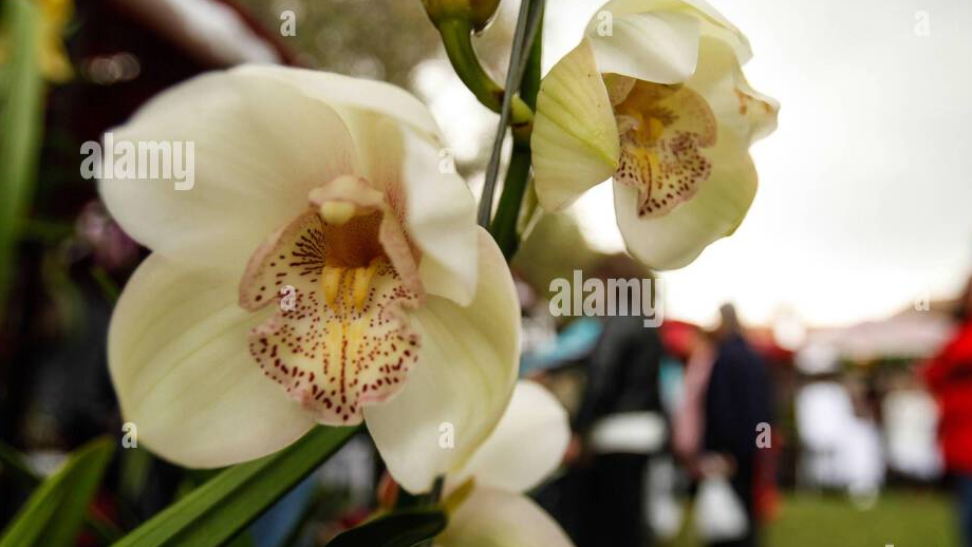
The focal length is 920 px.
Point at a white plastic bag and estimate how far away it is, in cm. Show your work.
Pixel: (661, 500)
Edges: (657, 456), (667, 541)
Apparent size = sqrt((667 - 657)**2 + (541 - 456)**2) = 86 px
True size ~ 36.0 cm
Depth = focal length * true size / apparent size = 920 * 36.0 / 86 = 385.1 cm
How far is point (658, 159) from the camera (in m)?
0.546
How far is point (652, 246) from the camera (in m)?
0.544
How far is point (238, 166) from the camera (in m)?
0.501
